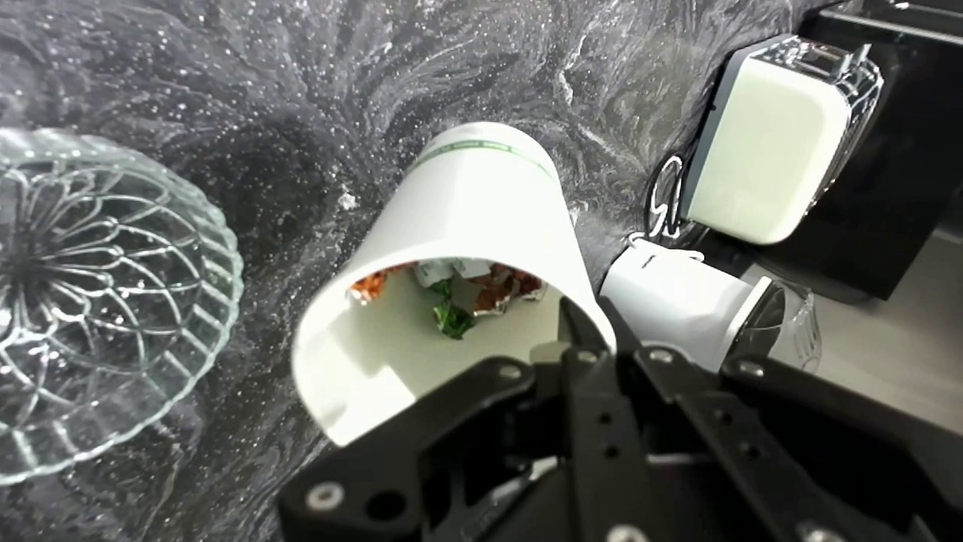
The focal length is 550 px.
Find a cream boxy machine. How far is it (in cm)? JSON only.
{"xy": [779, 150], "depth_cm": 77.0}
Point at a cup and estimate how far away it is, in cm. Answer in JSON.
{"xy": [481, 210], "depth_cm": 14.7}
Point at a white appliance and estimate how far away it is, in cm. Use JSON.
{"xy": [669, 302], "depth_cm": 74.1}
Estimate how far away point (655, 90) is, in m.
0.63
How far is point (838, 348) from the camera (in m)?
1.03
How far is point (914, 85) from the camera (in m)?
0.93
